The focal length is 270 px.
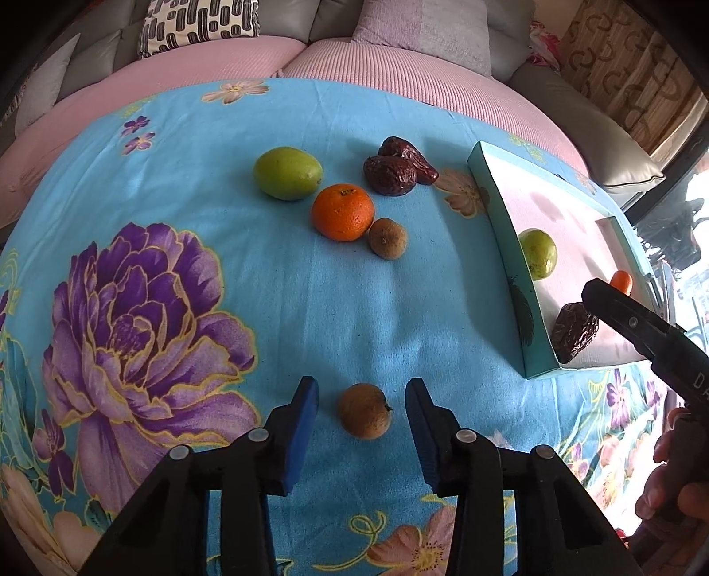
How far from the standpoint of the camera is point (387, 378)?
0.141 metres

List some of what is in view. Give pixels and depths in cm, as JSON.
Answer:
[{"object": "soft floral cloth", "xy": [310, 310], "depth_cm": 14.6}, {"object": "small round brown fruit", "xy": [364, 411], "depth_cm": 11.5}]

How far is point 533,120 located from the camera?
1.308ft

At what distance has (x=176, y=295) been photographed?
5.22 inches

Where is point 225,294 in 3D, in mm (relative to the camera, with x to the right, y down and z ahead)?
(-75, -10, 139)

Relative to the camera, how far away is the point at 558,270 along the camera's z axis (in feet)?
0.678

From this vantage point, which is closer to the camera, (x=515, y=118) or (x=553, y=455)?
(x=553, y=455)

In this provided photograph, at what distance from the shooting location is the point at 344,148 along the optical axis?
0.212 metres

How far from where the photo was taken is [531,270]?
16.5cm

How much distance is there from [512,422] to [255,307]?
0.558ft

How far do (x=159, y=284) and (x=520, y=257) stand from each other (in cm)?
23.6

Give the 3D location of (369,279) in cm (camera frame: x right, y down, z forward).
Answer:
(0.6, -2.0, 16.2)

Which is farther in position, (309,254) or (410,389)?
(309,254)

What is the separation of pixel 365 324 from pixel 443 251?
0.083 meters

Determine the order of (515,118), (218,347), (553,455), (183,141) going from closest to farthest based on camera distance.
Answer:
(553,455)
(218,347)
(183,141)
(515,118)

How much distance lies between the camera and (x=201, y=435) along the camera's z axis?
0.109m

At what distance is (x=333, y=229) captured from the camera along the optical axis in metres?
0.156

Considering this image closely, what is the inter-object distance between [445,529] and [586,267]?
0.292 metres
